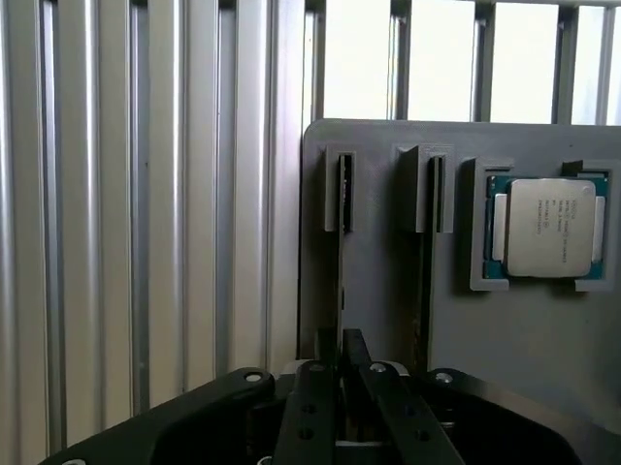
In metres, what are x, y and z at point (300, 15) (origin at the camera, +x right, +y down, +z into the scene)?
(-0.004, -0.103, 0.176)

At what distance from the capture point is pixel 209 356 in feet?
0.60

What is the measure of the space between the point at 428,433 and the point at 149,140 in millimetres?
165

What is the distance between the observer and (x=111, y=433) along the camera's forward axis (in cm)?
7.8

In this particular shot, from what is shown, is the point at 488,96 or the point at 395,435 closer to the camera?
the point at 395,435

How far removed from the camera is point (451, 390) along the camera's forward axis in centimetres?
9.7

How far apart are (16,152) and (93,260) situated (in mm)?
61

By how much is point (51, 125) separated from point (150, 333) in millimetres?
108

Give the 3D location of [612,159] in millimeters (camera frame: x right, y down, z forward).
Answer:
(141, -36, 176)

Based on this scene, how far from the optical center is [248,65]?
0.18 meters

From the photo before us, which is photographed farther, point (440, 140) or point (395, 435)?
point (440, 140)

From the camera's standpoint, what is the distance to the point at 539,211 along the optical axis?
6.35 inches

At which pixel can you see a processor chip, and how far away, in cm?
(549, 228), 16.2 cm

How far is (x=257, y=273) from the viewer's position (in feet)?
0.60

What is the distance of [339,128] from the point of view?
17.4 cm

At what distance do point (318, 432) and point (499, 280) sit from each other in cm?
12.2

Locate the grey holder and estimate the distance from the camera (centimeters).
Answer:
(543,339), 18.0 centimeters

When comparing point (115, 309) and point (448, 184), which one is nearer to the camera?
point (448, 184)

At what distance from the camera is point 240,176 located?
0.589 ft

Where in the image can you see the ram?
[342,254]
